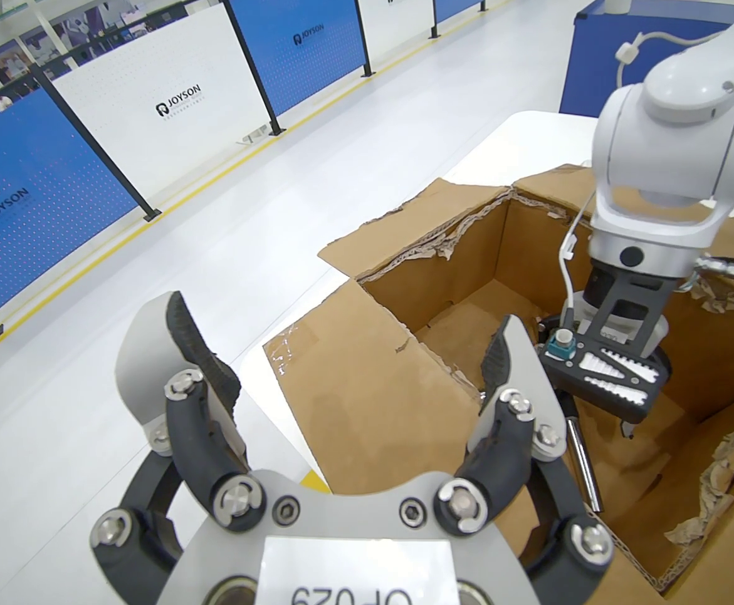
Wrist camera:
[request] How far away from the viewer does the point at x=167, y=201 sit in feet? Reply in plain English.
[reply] 8 ft or so.
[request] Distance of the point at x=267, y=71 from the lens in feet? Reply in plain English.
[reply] The depth is 8 ft.
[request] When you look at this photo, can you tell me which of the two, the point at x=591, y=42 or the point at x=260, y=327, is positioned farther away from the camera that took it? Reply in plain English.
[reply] The farther one is the point at x=260, y=327.
